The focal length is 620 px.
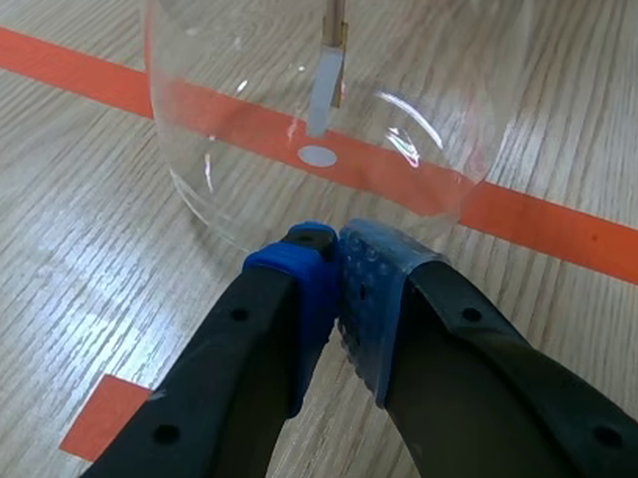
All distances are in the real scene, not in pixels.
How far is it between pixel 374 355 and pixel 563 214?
10.0cm

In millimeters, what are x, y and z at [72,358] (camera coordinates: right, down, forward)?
(-61, 30, 150)

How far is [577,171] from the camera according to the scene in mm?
196

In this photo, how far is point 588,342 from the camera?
6.25 inches

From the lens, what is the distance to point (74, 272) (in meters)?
0.165

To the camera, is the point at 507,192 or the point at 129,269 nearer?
the point at 129,269

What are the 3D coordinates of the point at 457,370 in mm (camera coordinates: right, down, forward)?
(19, 19, 88)

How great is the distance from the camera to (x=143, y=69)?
21.7 cm

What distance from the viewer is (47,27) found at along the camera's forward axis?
0.759 ft

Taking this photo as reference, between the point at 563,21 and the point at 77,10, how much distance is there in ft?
0.639

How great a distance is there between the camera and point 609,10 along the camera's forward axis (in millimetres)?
253

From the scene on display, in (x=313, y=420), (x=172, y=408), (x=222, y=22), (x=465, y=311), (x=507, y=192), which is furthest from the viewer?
(x=222, y=22)

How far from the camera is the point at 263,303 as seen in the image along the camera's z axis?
9.3 cm

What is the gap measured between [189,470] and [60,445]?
90mm

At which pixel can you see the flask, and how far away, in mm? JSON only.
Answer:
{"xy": [254, 39], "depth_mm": 229}

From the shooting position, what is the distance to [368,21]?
0.240 m

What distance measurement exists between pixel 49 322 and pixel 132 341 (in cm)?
2.3

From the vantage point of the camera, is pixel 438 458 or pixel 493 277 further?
pixel 493 277
